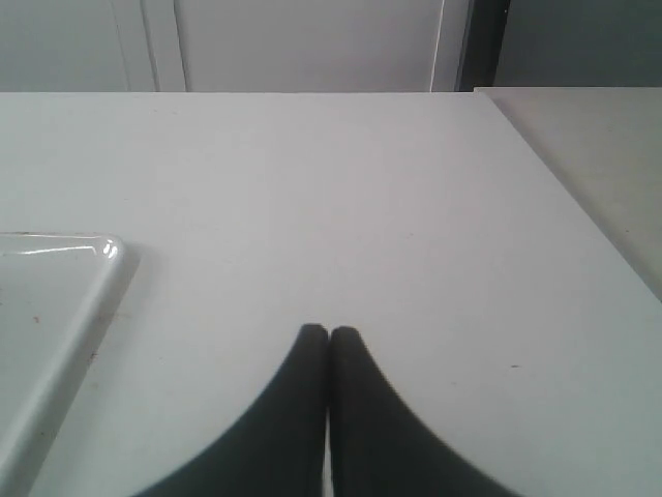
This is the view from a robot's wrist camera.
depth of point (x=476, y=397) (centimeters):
30
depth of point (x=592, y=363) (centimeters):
32
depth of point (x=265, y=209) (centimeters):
48
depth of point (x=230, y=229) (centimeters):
45
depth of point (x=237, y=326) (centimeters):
35
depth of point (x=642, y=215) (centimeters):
47
